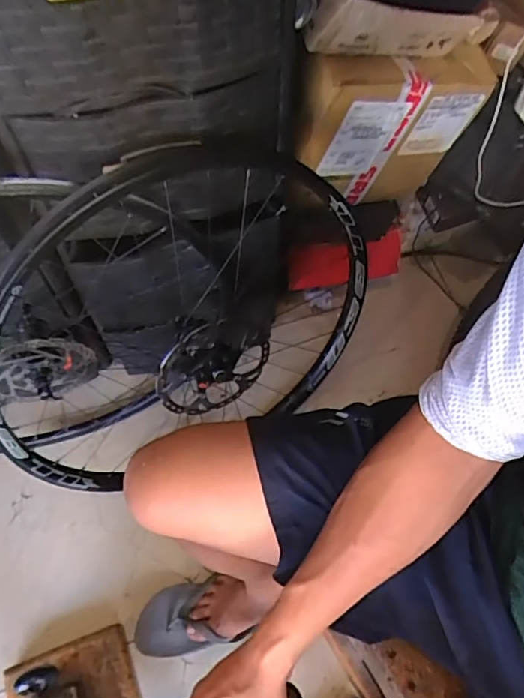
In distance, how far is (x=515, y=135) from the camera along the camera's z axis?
0.902 metres

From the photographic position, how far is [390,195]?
0.997 meters

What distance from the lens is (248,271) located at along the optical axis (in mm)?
852

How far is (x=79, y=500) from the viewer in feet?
3.233

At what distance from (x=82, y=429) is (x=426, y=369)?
700 mm

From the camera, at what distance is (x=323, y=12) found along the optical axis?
0.669 metres

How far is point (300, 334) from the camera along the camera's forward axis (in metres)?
0.936

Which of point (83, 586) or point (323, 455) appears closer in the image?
point (323, 455)

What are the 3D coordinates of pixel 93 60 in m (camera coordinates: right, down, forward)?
(-0.160, -0.275, 0.536)

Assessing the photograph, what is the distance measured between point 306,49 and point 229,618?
0.835 meters

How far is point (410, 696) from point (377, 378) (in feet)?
2.190

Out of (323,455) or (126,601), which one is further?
(126,601)

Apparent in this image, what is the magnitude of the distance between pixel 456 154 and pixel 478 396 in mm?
694

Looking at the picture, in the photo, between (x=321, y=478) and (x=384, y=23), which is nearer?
(x=321, y=478)

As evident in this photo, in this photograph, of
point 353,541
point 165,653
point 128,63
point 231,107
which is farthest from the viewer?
point 165,653

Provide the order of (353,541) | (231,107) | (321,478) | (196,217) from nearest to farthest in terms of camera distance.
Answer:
1. (353,541)
2. (321,478)
3. (231,107)
4. (196,217)

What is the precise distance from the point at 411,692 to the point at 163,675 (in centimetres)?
52.3

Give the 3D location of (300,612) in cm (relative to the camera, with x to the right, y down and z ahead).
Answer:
(3.1, 20.9, 42.9)

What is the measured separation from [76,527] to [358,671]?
529 millimetres

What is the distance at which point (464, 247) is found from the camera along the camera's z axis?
124.5cm

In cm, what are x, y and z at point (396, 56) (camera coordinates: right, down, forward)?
(19.0, -40.9, 76.6)

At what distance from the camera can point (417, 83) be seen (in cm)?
73.9

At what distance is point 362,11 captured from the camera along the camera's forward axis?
645mm
